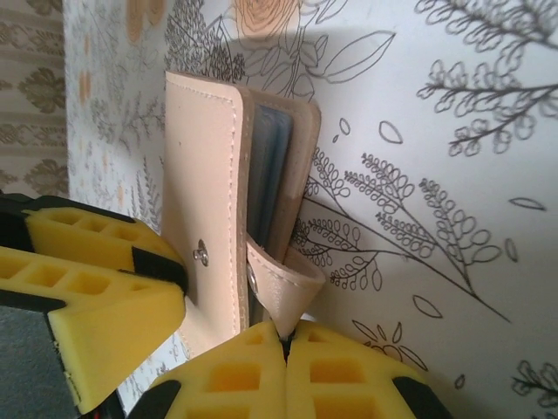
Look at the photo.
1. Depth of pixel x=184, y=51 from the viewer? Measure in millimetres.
155 millimetres
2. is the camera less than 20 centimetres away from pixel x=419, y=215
yes
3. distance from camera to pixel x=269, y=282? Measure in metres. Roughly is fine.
0.08 metres
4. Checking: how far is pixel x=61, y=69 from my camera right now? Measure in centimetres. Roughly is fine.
53 centimetres
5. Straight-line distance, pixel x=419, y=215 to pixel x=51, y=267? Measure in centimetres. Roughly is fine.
10 centimetres
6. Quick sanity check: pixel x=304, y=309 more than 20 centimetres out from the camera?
no
